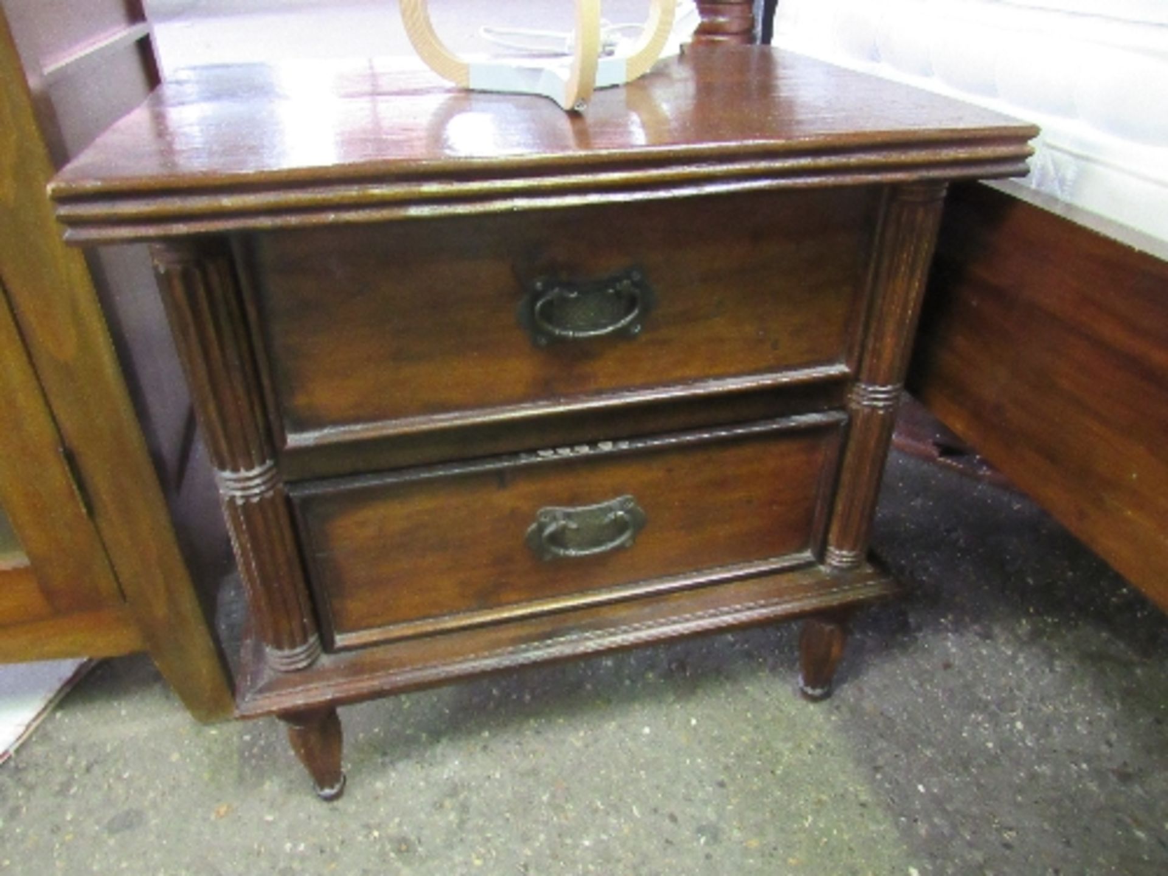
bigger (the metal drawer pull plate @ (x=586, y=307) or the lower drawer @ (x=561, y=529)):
The lower drawer
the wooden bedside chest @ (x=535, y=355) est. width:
0.538 m
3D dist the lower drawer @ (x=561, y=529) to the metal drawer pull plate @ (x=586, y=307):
0.199 m
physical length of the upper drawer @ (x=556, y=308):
0.436 m
